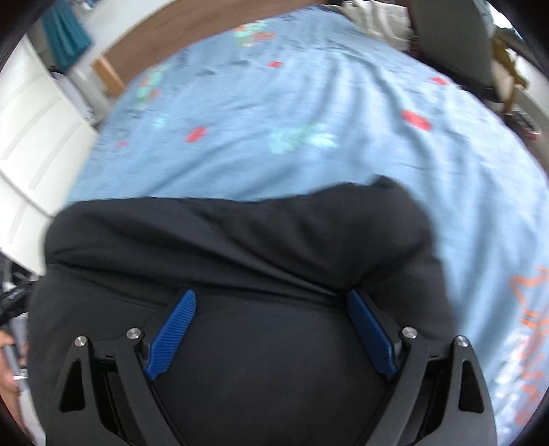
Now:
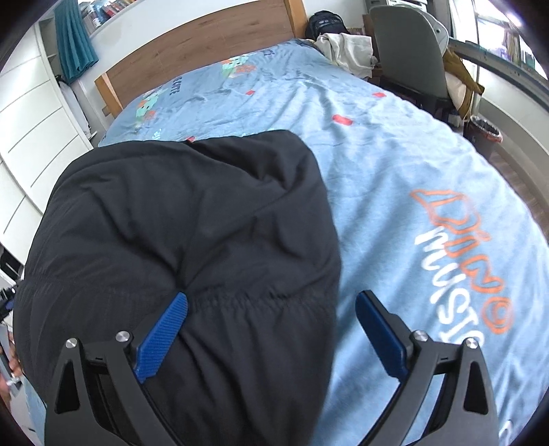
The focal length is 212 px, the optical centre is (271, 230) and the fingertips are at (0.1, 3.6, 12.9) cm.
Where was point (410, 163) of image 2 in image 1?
[511, 220]
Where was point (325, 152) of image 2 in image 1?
[410, 181]
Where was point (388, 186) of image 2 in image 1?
[493, 267]
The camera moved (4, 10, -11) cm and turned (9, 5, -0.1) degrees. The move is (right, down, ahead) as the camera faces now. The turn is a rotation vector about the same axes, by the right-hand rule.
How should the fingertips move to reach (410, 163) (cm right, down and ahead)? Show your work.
Match in image 1: (511, 220)
Lens distortion: too large to triangulate
Estimated depth ≈ 23.7 cm
Right of the camera ≈ 19.4 cm
Down from the camera ≈ -9.4 cm
Offset = (right, down, depth) - fingertips = (19.4, -9.4, 23.7) - (0.1, 3.6, 12.9) = (19.3, -13.0, 10.8) cm
Between the fingers? no
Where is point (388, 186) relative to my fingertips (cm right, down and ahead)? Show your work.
Match in image 1: (493, 267)
Lens distortion: too large to triangulate
Estimated depth ≈ 22.4 cm
Right of the camera ≈ 14.2 cm
Down from the camera ≈ -5.4 cm
Offset = (right, down, depth) - fingertips = (14.2, -5.4, 22.4) - (0.1, 3.6, 12.9) = (14.1, -9.0, 9.5) cm
Between the fingers? no
